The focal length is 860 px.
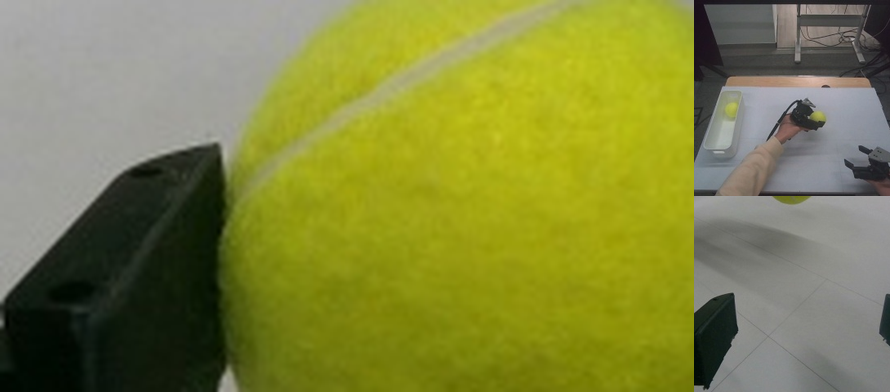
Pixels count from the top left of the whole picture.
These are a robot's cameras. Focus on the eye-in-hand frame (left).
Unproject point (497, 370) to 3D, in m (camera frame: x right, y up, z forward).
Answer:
(0.014, -0.016, 0.077)

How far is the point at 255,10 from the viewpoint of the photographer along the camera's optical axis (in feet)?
0.753

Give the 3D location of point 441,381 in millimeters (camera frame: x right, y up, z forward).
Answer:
(9, -18, 79)

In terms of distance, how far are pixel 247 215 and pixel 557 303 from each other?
0.118 feet

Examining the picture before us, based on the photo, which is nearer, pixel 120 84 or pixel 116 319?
pixel 116 319

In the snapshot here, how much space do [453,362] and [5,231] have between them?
137mm

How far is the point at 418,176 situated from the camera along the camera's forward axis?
3.16 inches

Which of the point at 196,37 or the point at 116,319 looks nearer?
the point at 116,319

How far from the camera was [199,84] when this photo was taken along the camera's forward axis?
21.5 centimetres

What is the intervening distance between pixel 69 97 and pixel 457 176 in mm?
151

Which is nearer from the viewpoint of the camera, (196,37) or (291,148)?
(291,148)

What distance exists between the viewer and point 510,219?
0.077 m

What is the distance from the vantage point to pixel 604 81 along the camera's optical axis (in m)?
0.080

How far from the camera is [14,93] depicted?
8.20 inches

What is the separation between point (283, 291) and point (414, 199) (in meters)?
0.018

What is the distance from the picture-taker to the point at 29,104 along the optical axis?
20.7cm

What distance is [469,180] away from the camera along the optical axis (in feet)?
0.257
